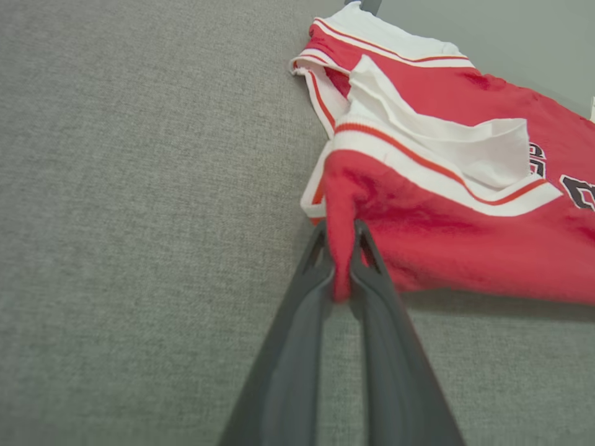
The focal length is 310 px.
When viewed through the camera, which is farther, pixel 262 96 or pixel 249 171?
pixel 262 96

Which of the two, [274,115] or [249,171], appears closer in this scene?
[249,171]

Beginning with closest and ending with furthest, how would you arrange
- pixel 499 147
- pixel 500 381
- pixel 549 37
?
pixel 500 381 → pixel 499 147 → pixel 549 37

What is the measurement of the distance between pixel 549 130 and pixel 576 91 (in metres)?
0.759

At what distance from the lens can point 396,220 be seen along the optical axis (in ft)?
0.397

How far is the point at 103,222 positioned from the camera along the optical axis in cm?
12.2

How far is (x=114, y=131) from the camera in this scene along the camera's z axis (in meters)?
0.143

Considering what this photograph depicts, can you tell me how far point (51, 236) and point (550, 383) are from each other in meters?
0.227

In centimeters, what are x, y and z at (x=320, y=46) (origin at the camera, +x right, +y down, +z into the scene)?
(1.7, -12.8, 21.2)

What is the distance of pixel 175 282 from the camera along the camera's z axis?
11.8cm

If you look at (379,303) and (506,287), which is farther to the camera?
(506,287)

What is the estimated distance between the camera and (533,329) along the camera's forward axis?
5.68 inches

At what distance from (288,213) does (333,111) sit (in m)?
0.080

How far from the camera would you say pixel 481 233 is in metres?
0.136

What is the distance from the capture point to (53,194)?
0.123m

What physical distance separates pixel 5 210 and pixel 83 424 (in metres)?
0.080

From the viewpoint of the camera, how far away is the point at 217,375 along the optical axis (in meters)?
0.108

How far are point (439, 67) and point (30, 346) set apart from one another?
318 mm

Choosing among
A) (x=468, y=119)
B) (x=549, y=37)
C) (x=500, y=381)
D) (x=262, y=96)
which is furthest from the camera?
(x=549, y=37)

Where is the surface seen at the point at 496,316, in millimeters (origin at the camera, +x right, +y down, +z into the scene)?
(101, 48, 142)

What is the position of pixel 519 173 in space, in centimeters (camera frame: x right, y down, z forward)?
(13.1, -2.9, 16.2)

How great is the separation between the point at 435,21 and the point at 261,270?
29.88 inches

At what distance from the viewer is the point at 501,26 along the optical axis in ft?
2.028
